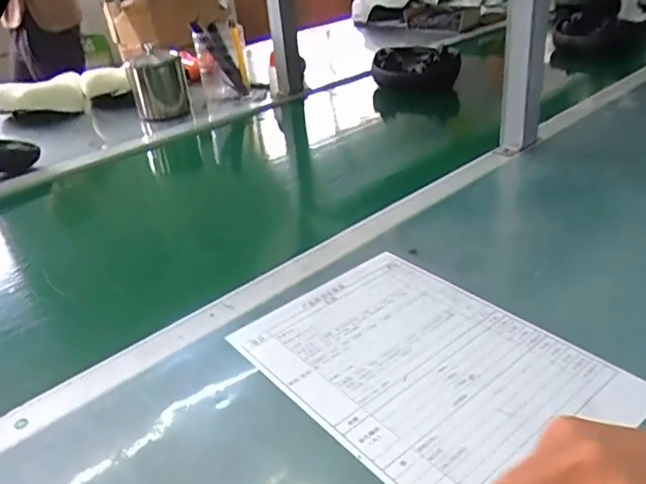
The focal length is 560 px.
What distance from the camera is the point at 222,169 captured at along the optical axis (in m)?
1.403

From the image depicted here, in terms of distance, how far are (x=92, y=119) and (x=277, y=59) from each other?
46.3cm

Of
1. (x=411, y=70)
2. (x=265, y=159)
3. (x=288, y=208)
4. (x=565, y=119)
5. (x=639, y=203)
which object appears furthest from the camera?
(x=288, y=208)

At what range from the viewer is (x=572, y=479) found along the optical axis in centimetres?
22.4

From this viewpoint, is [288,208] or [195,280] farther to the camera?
[195,280]

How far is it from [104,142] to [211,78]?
317mm

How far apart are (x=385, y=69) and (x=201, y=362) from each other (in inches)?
34.84

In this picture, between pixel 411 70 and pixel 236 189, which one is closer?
pixel 411 70

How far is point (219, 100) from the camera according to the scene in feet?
4.078

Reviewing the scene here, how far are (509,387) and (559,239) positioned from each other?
0.307m

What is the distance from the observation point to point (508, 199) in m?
0.690

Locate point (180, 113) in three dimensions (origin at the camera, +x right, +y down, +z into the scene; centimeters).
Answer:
(-30.1, -27.1, 118.5)

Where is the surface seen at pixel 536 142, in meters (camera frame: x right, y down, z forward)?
(0.329, -0.153, 0.869)

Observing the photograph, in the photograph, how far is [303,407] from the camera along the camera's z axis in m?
0.439

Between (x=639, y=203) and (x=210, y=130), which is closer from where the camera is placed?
(x=639, y=203)

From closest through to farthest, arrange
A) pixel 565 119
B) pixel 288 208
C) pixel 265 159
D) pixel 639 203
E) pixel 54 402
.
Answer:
pixel 54 402
pixel 639 203
pixel 565 119
pixel 265 159
pixel 288 208

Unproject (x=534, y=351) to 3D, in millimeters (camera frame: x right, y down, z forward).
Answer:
(178, 93, 475)

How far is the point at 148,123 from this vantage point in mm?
1186

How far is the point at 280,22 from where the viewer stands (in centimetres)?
118.6

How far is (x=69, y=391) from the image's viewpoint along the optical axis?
0.478m

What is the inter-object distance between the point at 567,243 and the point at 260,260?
111.7 centimetres

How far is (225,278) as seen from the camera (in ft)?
5.730

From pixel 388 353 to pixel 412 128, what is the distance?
31.75 inches
